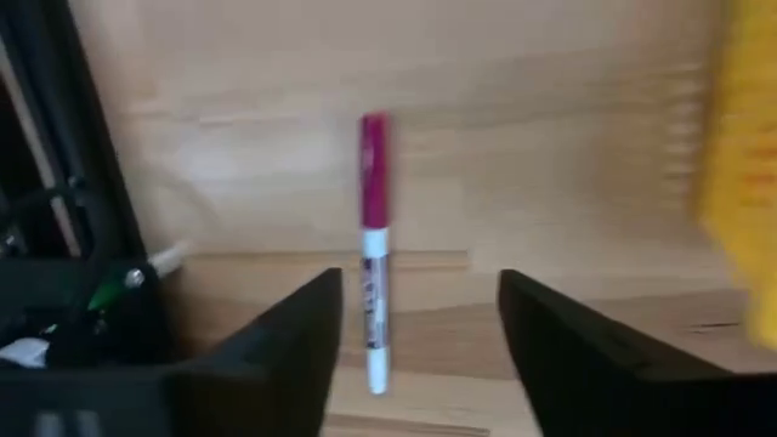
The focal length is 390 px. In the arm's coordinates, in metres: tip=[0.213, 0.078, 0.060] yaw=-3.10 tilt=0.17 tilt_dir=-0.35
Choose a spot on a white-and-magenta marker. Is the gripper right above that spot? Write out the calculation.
White-and-magenta marker: at (373, 120)
Spot straight below the gripper: (439, 225)
Error right in the image ≈ -0.027 m
Error up in the image ≈ 0.044 m
Image right, in the arm's axes = (cos(yaw), sin(yaw)) = (cos(-3.10), sin(-3.10)) = (-0.999, -0.042)
Image up, in the arm's axes = (-sin(yaw), cos(yaw)) = (0.042, -0.999)
Move = error right * image right + error up * image up = -0.027 * (-0.999, -0.042) + 0.044 * (0.042, -0.999) = (0.029, -0.043) m
New position = tip + move = (0.213, 0.078) + (0.029, -0.043) = (0.242, 0.035) m
Length of the move = sqrt(0.029^2 + (-0.043)^2) = 0.052 m
Lined up (within 0.02 m)? 0.052 >= 0.02, so no
